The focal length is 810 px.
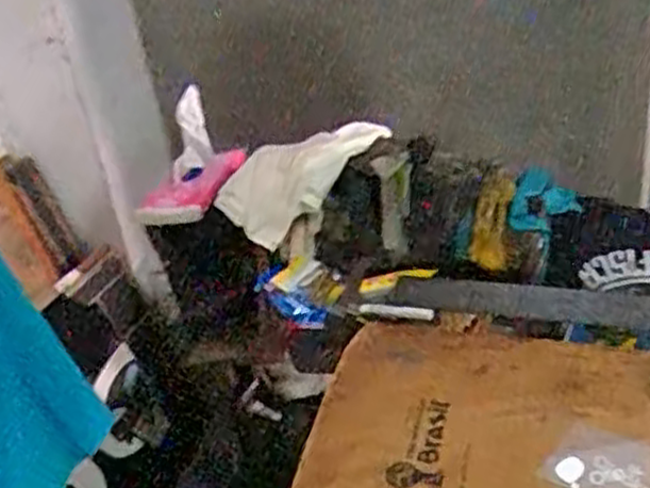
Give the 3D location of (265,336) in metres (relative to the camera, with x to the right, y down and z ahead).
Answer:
(-0.079, 0.123, 1.089)

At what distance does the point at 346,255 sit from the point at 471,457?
1.341 ft

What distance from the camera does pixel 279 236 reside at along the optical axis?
1.023 meters

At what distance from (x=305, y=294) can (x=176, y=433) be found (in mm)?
613

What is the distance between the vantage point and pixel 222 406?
4.838 feet

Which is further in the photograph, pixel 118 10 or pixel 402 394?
pixel 118 10

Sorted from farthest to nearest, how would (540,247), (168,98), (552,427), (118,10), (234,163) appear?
(168,98) > (118,10) > (234,163) > (540,247) > (552,427)

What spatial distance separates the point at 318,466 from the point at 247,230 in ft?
1.331

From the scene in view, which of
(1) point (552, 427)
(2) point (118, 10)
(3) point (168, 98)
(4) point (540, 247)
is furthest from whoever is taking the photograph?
(3) point (168, 98)

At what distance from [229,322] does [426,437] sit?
466 millimetres

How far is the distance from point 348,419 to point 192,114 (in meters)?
0.536

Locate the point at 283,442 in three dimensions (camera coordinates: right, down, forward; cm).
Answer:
(-7.2, 34.4, 141.4)

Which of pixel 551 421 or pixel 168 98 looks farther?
pixel 168 98

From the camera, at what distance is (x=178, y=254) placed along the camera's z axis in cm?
115.3

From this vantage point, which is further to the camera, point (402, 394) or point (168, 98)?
point (168, 98)

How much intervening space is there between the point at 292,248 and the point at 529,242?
30.7 cm

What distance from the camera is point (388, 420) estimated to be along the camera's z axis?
74.8cm

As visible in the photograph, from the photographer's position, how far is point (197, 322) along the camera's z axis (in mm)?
1191

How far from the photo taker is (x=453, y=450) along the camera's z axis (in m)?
0.713

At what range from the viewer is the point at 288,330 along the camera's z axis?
104.8 centimetres

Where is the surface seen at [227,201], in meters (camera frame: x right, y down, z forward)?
(-0.127, -0.055, 1.065)

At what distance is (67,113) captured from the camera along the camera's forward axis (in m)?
1.407

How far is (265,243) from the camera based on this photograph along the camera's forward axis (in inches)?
40.85
